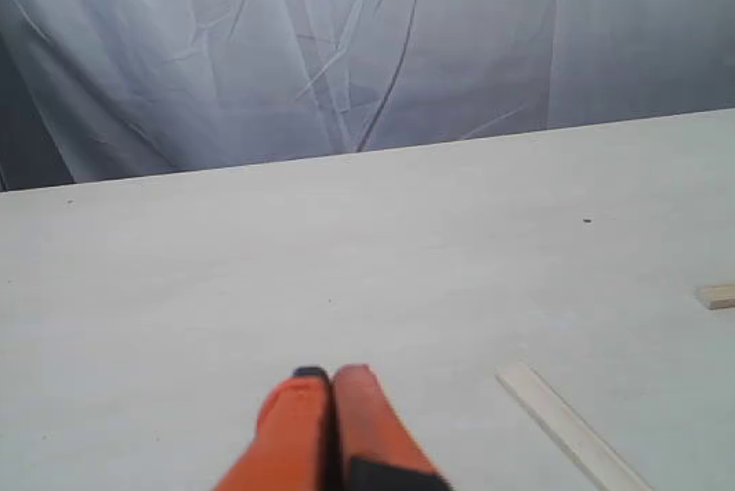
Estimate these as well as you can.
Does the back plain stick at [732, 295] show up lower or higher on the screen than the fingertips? Higher
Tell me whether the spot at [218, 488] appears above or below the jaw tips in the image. Below
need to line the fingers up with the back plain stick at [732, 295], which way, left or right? Right
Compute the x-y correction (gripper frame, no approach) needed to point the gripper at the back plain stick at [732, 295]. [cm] Right by 25.4 centimeters / down by 11.6 centimeters
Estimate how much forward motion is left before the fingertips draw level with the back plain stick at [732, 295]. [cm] 29.1 centimeters
